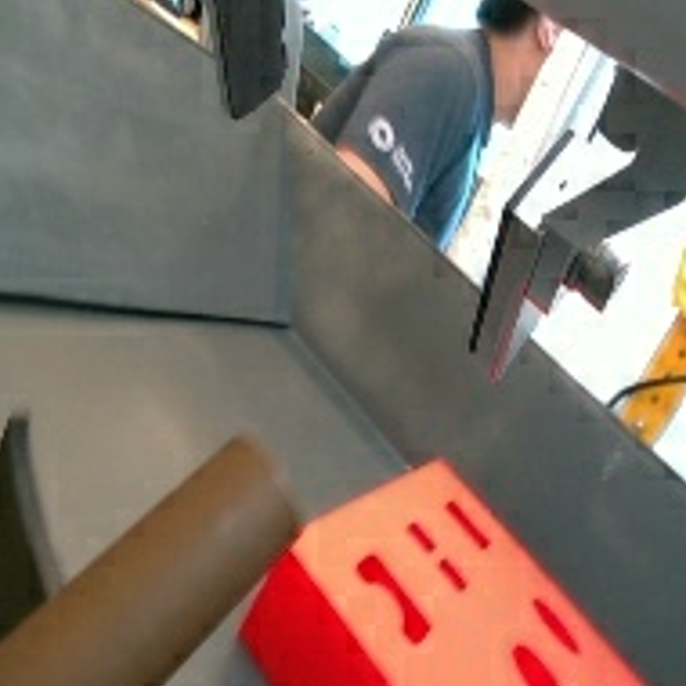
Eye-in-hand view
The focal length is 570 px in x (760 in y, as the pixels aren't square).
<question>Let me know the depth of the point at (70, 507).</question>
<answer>It's 10.9 inches away.</answer>
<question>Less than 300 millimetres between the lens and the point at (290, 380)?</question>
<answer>No.</answer>
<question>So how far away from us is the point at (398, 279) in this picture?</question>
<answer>23.2 inches or so.</answer>
